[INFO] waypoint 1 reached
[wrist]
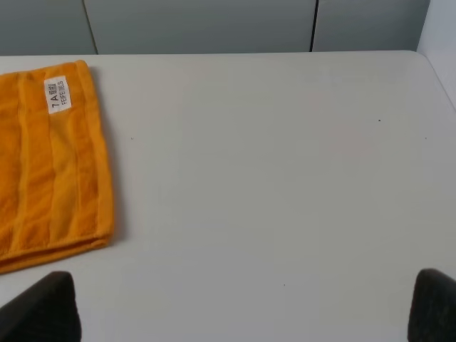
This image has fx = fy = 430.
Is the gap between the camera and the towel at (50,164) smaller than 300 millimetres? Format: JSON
{"answer": false}
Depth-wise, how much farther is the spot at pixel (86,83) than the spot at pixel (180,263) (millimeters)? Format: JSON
{"answer_mm": 154}
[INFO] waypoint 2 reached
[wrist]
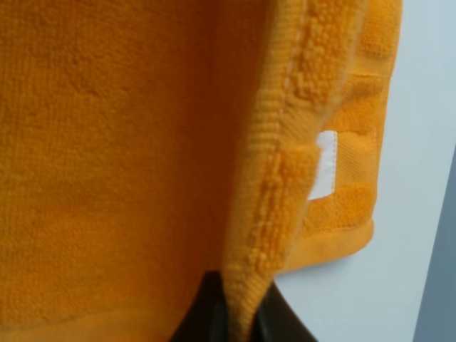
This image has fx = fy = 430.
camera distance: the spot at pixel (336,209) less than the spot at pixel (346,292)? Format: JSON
{"answer": true}
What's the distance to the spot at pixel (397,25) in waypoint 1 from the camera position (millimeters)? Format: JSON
{"answer_mm": 699}
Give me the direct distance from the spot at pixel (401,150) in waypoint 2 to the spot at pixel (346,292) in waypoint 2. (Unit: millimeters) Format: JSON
{"answer_mm": 81}
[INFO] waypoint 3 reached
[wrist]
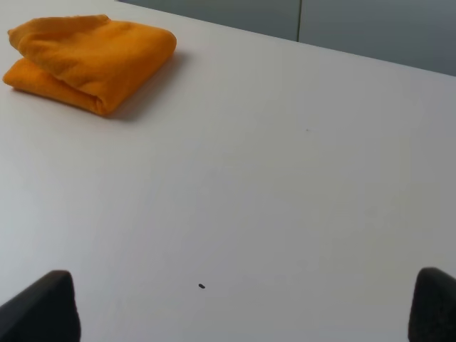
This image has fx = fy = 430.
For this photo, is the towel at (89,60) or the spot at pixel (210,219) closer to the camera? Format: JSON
{"answer": "spot at pixel (210,219)"}
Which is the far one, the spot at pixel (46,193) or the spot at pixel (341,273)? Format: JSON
{"answer": "spot at pixel (46,193)"}
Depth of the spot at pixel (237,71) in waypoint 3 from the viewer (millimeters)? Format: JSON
{"answer_mm": 592}
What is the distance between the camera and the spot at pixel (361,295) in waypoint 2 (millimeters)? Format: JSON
{"answer_mm": 244}
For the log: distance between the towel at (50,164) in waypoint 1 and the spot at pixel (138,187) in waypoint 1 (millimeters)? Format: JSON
{"answer_mm": 102}
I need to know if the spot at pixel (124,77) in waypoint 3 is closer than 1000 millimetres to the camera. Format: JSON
{"answer": true}
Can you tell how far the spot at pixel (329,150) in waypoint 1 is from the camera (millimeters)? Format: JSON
{"answer_mm": 509}
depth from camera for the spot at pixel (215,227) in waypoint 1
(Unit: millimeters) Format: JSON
{"answer_mm": 439}
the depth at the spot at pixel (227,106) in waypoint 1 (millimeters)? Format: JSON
{"answer_mm": 554}
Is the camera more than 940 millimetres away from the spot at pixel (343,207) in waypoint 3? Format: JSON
{"answer": false}
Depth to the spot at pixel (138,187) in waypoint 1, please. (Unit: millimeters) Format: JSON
{"answer_mm": 469}
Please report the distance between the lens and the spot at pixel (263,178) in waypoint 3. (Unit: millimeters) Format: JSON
{"answer_mm": 476}
